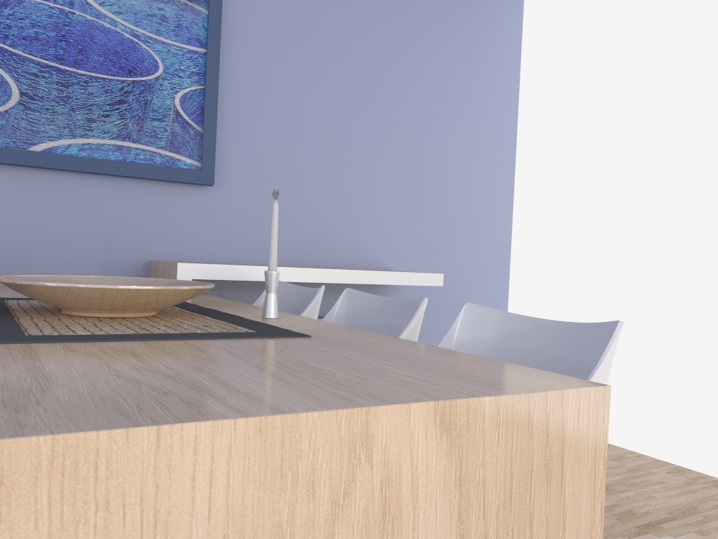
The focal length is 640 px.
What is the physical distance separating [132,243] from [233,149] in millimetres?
646

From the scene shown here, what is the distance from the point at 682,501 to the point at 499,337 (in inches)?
62.6

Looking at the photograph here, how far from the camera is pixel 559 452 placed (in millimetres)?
860

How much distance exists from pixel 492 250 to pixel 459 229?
0.95 ft

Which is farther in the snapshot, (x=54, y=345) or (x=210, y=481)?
(x=54, y=345)

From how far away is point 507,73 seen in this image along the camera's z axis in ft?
12.8

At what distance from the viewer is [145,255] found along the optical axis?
9.33ft

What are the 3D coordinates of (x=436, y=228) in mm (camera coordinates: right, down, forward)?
(445, -236, 3669)

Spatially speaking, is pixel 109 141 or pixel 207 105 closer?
pixel 109 141

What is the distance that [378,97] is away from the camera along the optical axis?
11.3 feet

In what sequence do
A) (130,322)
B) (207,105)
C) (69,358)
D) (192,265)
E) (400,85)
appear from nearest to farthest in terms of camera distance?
(69,358) → (130,322) → (192,265) → (207,105) → (400,85)

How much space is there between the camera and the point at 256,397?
0.72m

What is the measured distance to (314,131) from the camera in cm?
325

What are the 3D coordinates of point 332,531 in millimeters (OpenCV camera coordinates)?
(-28, 280, 684)

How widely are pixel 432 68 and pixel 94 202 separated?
1968mm

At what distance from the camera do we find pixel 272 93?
3128 mm

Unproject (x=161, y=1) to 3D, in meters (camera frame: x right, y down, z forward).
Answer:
(-0.86, -1.16, 2.78)

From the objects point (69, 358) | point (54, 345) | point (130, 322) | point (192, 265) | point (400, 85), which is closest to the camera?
point (69, 358)

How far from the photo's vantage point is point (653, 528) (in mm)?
2220

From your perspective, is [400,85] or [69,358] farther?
[400,85]

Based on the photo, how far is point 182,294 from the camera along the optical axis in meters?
1.47

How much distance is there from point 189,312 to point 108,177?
1.33m

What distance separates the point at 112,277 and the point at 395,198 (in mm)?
1982
